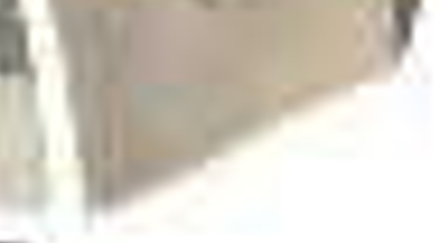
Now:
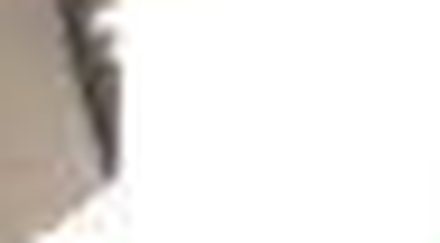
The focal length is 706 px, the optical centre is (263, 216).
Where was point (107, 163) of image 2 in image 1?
[396, 51]
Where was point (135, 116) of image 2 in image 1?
[424, 19]
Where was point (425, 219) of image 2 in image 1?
out of view
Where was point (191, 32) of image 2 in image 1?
out of view
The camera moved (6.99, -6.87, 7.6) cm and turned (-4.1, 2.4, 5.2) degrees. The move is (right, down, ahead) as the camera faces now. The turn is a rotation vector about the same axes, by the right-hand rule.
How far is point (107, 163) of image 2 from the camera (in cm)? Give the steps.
Same point in image 1: (396, 51)
Lens distortion: too large to triangulate
Depth ≈ 17.2 cm
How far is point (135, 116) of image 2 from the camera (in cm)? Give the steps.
Same point in image 1: (424, 19)
Lens distortion: too large to triangulate
Depth ≈ 16.4 cm
